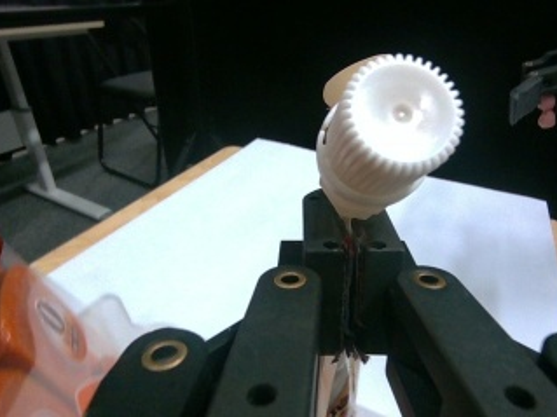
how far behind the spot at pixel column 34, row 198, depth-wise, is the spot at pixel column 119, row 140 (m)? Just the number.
0.60
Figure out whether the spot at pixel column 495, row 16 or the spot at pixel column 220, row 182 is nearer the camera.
spot at pixel column 220, row 182
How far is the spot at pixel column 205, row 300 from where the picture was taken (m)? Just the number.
0.38
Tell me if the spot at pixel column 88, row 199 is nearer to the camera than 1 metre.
No
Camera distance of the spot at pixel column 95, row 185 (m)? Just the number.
1.88
